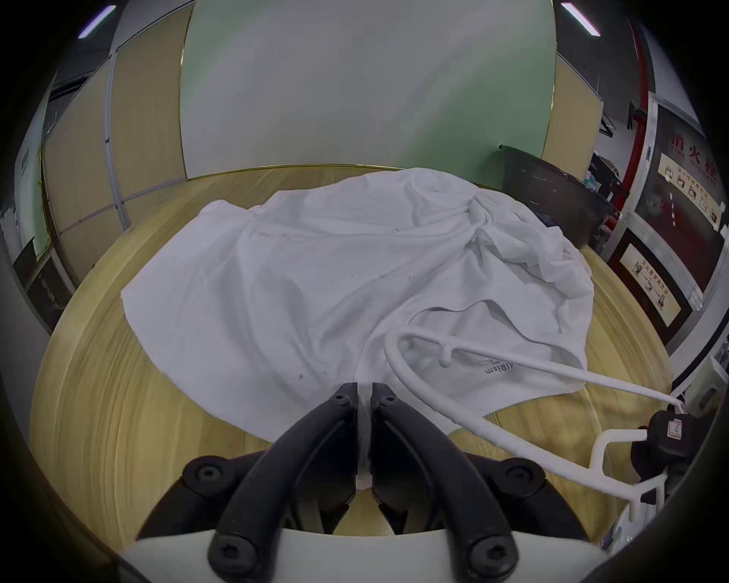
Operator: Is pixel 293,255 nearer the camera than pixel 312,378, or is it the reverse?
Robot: The closer one is pixel 312,378.
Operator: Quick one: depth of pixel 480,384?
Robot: Around 12.3 centimeters.
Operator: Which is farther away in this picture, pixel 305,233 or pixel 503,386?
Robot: Pixel 305,233 is the more distant one.
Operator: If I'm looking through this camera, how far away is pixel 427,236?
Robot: 22.8 centimeters from the camera.
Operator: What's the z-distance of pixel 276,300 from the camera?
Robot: 15.6 centimeters, roughly.
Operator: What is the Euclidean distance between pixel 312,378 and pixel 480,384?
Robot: Around 11.0 centimeters.
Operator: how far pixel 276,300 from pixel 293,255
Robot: Somewhere around 4.9 centimeters.
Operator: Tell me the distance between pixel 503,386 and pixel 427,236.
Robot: 16.8 centimeters or so.
